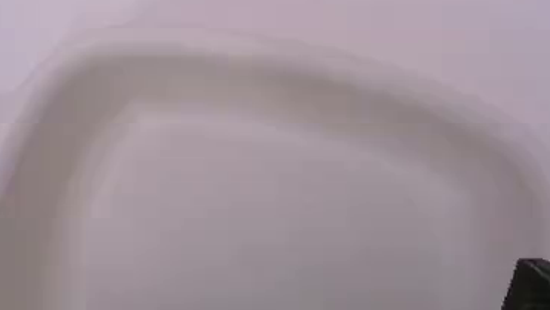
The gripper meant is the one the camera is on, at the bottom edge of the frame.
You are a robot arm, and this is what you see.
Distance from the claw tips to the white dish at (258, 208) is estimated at 5.1 inches.
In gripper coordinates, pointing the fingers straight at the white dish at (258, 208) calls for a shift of 0.4 inches right and 2.7 inches down.
